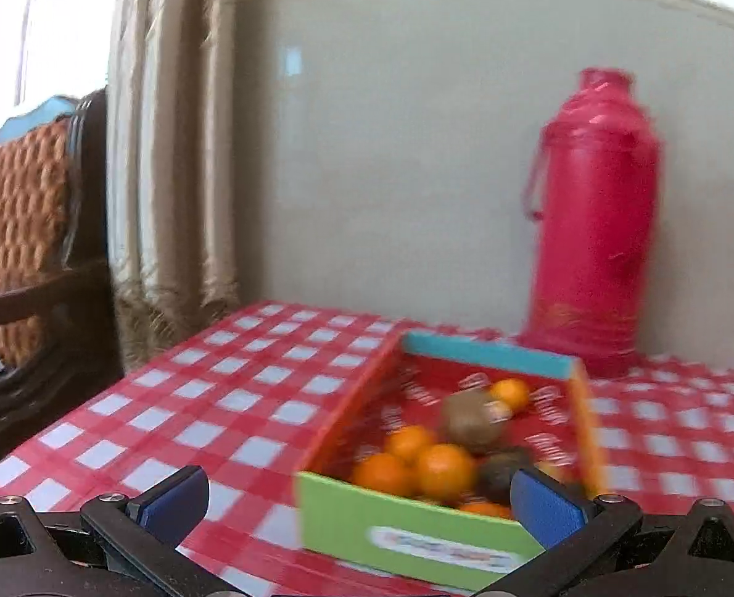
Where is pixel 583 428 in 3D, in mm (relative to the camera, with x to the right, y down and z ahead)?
(160, 92, 303)

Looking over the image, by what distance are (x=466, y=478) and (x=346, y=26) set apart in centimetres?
65.2

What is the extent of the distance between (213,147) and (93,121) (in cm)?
25.7

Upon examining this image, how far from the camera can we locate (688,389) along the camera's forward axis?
17.60 inches

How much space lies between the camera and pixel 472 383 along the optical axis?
0.423 meters

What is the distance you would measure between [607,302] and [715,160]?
1.046 feet

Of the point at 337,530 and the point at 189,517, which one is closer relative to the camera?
the point at 189,517

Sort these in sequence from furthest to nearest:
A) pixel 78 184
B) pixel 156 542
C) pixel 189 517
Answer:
pixel 78 184 → pixel 189 517 → pixel 156 542

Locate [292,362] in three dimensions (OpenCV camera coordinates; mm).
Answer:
(-81, 69, 490)

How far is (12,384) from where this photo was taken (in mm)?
583

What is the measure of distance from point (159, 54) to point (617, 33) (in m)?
0.652

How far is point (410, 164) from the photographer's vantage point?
2.130 ft

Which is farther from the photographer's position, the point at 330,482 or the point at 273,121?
the point at 273,121

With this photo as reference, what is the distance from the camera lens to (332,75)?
65.2 centimetres

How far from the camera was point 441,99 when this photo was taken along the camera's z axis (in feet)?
2.013

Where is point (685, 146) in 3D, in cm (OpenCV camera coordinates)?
(44.7, -23.2, 51.5)

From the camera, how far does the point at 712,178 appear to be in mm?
509

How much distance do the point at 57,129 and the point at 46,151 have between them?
0.046 m

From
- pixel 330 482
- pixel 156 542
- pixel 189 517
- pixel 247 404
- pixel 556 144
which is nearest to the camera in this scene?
pixel 156 542

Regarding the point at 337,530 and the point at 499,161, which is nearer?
the point at 337,530

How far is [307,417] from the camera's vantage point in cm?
38.1

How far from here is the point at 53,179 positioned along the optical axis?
67.5 centimetres

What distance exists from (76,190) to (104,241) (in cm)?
10.9
